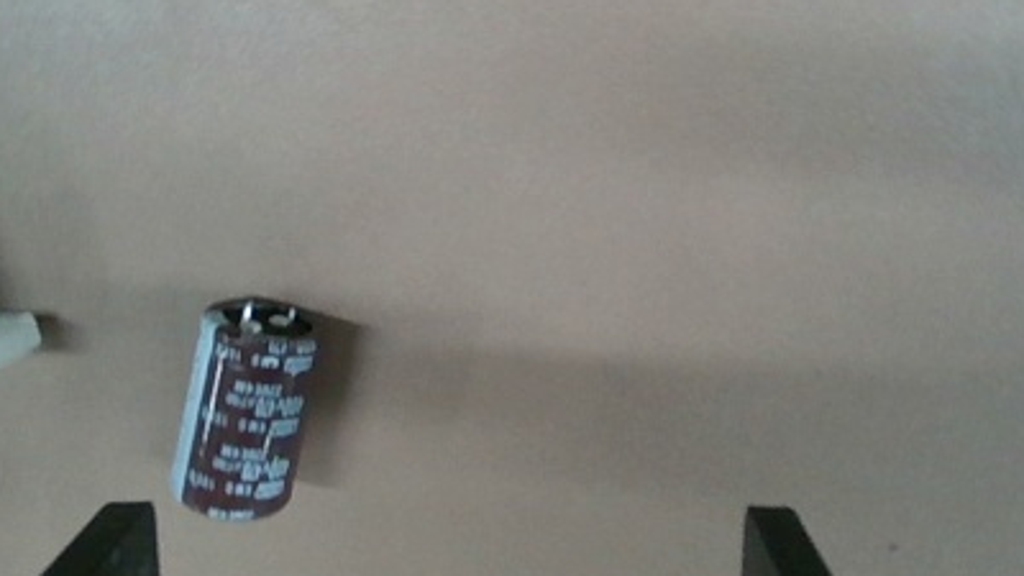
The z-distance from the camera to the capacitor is 23 cm.
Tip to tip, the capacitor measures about 5 cm.
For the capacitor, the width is 3 cm.
